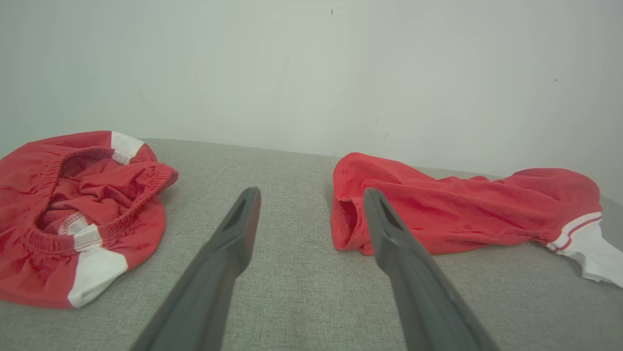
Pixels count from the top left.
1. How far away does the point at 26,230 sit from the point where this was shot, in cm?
18.0 centimetres
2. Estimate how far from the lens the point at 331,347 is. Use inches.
6.9 inches
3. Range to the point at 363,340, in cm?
18.2 centimetres
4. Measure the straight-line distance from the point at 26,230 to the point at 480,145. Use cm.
85.5 centimetres
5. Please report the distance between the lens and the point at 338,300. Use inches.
8.1 inches
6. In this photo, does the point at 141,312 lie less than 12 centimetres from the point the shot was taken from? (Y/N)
N
